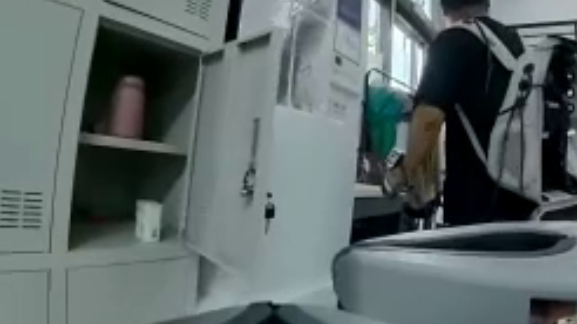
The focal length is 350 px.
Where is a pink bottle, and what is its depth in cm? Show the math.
Pixel: (127, 106)
Edge pixels: (122, 138), (133, 75)
Apparent span = √((133 - 122)² + (138 - 75)²) = 64 px
Real span ≈ 13.7 cm
Distance from the camera = focal length · real span / apparent span = 350 · 13.7 / 64 = 74.9 cm
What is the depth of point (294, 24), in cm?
104.0
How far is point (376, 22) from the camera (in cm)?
317.0
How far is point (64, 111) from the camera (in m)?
0.549
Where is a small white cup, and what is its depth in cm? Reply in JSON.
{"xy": [146, 221], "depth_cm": 70.7}
